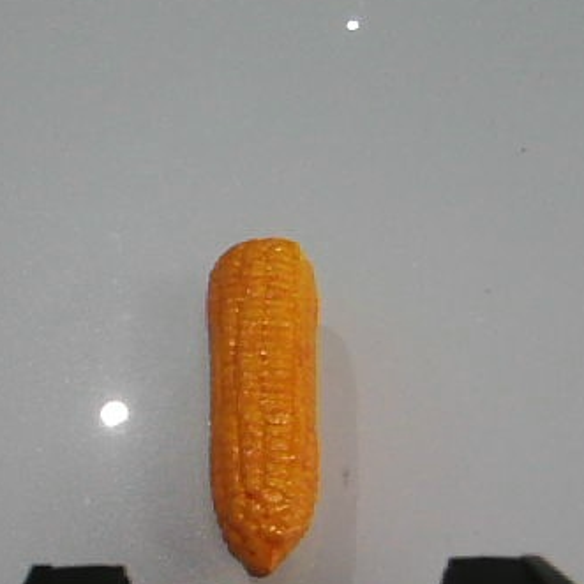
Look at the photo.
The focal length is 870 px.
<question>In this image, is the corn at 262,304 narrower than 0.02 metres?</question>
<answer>No.</answer>
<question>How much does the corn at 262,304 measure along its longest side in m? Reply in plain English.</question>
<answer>Best guess, 0.128 metres.</answer>
